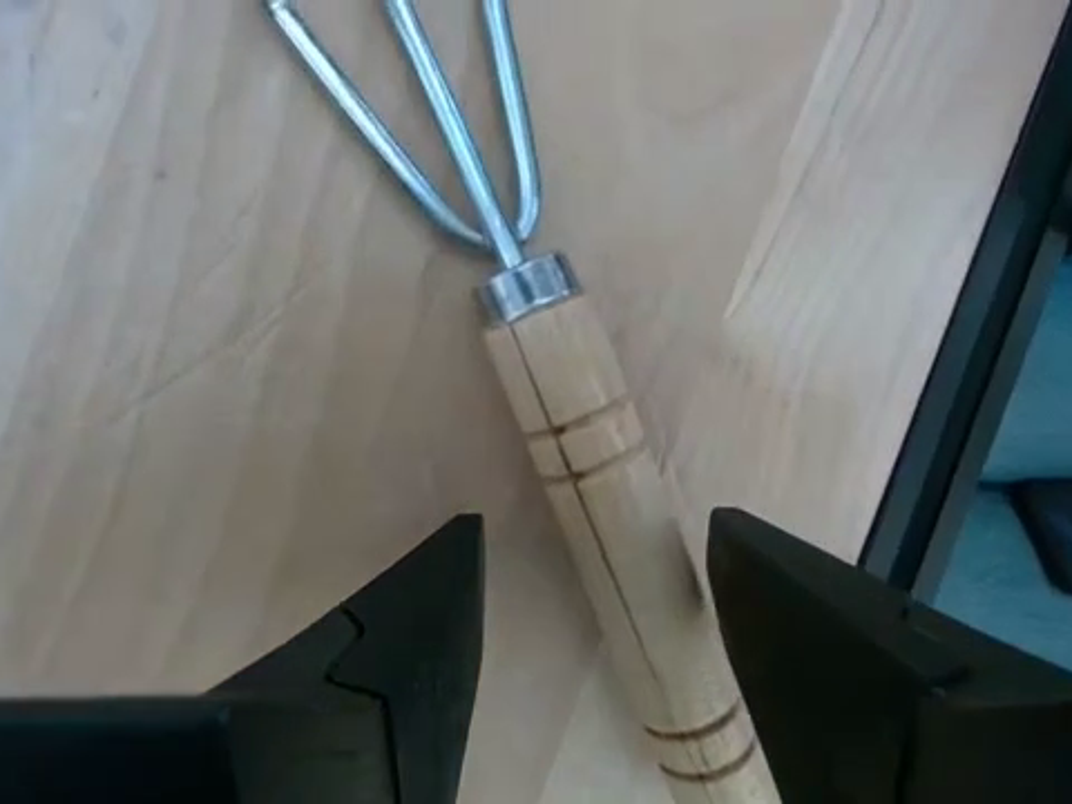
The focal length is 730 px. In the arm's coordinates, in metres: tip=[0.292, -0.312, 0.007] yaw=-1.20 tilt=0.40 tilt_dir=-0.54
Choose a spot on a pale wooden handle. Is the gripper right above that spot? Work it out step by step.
Pale wooden handle: at (554, 358)
Where the gripper would land: (590, 535)
Gap right in the picture ≈ -0.007 m
Gap up in the picture ≈ 0.026 m
Picture right, in the arm's axes = (cos(yaw), sin(yaw)) = (cos(-1.20), sin(-1.20)) = (0.362, -0.932)
Picture up, in the arm's axes = (-sin(yaw), cos(yaw)) = (0.932, 0.362)
Move = gap right * picture right + gap up * picture up = -0.007 * (0.362, -0.932) + 0.026 * (0.932, 0.362) = (0.022, 0.016) m
New position = tip + move = (0.292, -0.312) + (0.022, 0.016) = (0.314, -0.296) m
Distance to move = sqrt(0.022^2 + 0.016^2) = 0.027 m
Lined up (within 0.02 m)? 0.027 >= 0.02, so no
